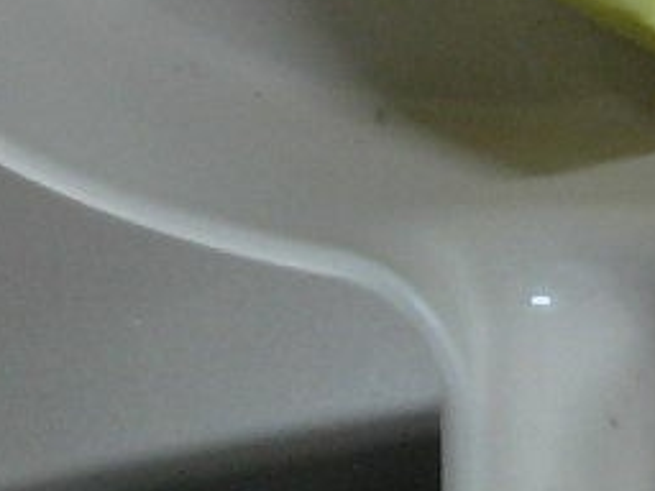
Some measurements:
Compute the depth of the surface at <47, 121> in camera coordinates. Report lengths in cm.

About 16.9 cm

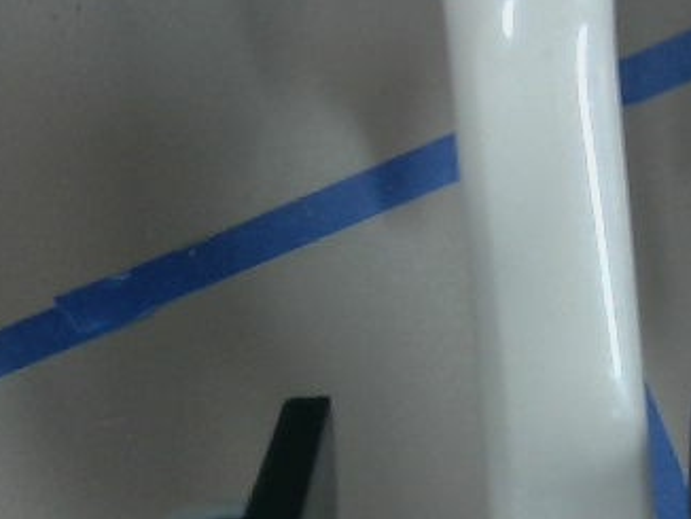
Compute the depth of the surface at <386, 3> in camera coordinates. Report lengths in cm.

About 18.8 cm

